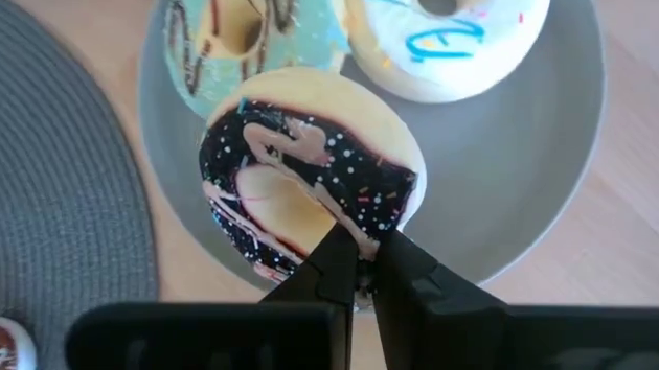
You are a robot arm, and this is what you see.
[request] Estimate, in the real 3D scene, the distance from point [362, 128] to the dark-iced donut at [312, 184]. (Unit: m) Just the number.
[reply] 0.020
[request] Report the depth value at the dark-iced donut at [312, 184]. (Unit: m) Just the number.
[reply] 0.089
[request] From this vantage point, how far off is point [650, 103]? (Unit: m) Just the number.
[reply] 0.145
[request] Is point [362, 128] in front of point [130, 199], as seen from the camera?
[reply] yes
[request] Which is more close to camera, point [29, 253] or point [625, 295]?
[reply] point [625, 295]
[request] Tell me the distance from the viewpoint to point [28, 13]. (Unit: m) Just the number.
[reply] 0.183
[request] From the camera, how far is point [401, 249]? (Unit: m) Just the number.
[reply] 0.081
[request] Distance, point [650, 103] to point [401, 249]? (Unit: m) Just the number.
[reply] 0.148
